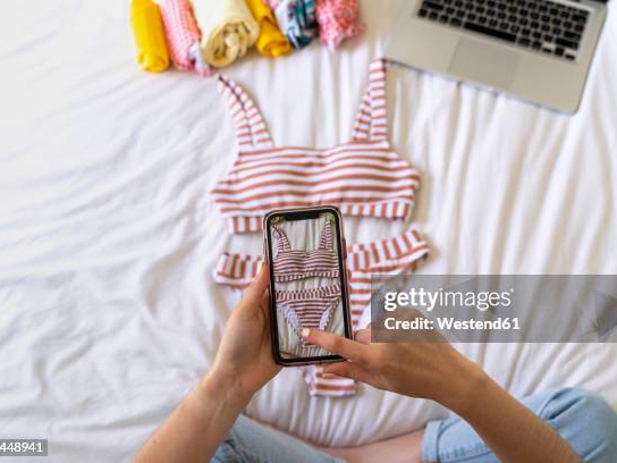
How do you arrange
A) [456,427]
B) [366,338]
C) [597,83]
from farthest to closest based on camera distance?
[597,83] → [456,427] → [366,338]

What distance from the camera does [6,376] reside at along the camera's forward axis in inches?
31.7

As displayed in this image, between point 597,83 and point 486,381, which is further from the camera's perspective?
point 597,83

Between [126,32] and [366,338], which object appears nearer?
[366,338]

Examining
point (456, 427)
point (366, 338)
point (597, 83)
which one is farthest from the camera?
point (597, 83)

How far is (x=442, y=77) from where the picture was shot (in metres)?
0.98

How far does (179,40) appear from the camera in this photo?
99 cm

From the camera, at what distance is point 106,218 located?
2.98 feet

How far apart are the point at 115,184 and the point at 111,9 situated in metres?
0.35

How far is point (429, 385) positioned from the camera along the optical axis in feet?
2.01

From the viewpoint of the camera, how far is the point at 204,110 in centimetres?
98

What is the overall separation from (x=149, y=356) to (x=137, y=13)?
1.84 ft

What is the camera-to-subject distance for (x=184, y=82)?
3.31 feet

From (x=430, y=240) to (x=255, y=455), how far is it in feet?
1.22

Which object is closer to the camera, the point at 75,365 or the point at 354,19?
the point at 75,365

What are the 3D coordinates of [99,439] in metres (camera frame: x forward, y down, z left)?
(0.76, 0.25, 0.26)

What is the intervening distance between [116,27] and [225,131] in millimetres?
285

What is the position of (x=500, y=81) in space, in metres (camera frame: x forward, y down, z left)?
(0.97, -0.23, -0.30)

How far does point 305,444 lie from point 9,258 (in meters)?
0.49

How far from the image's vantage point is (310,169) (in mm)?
917

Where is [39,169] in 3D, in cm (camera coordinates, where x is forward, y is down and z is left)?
(94, -9, 41)

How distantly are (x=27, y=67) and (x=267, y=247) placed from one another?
0.64 metres

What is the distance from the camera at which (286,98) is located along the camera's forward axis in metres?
0.99
